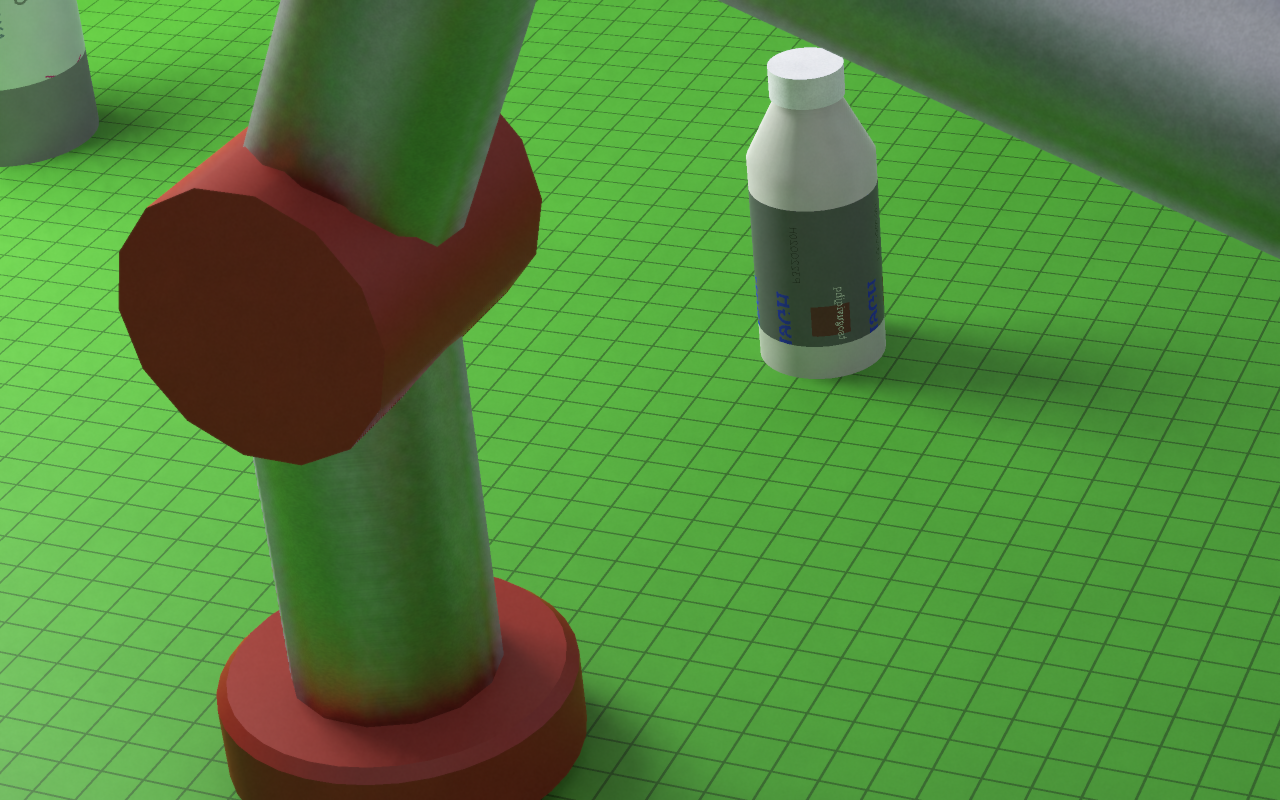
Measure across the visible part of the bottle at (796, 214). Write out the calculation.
Physical size ≈ 5.1 cm
Edges: (750, 217), (878, 209)
Size in pixels = √((878 − 750)² + (217 − 209)²) = 128 px
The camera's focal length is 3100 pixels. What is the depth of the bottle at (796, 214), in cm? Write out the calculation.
Distance = focal length × physical size / size in pixels = 3100 × 5.1 / 128 = 123.5 cm
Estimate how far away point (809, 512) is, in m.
1.17
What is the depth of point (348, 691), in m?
1.01
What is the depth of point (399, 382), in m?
0.93
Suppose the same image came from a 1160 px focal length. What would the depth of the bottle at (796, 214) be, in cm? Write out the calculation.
Distance = focal length × physical size / size in pixels = 1160 × 5.1 / 128 = 46.2 cm
